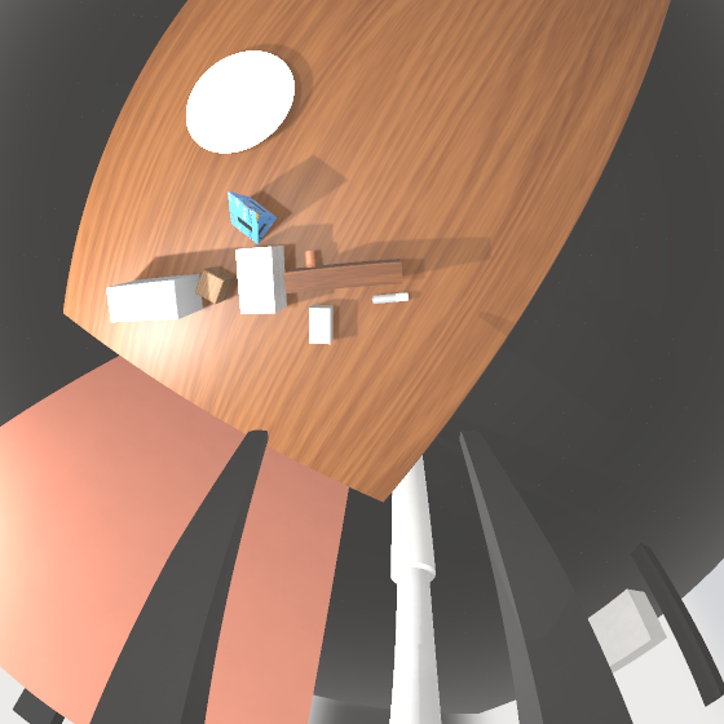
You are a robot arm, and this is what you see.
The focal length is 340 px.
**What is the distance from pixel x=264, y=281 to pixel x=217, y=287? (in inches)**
roughly 2.8 inches

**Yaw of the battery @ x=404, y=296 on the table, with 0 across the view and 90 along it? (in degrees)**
roughly 7°

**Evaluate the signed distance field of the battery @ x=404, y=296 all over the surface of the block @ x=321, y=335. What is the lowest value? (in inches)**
roughly 2.0 inches

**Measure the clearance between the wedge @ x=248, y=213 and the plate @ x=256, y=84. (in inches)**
roughly 2.4 inches

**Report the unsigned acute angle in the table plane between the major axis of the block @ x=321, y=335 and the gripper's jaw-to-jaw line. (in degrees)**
roughly 88°

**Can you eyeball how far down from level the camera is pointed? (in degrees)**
roughly 70°

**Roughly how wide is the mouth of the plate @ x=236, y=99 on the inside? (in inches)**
roughly 6.0 inches

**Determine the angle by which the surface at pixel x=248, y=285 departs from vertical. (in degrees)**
roughly 90°

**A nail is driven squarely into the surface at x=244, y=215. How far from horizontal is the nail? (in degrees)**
roughly 34°

